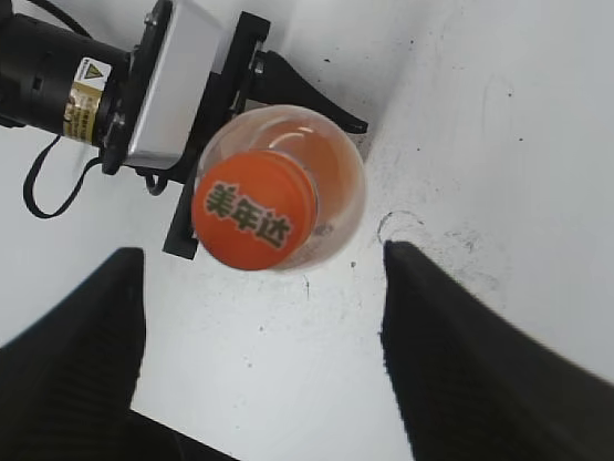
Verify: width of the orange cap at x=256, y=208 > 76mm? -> No
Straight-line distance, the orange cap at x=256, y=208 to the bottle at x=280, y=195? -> 7mm
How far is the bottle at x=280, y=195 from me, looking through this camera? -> 136mm
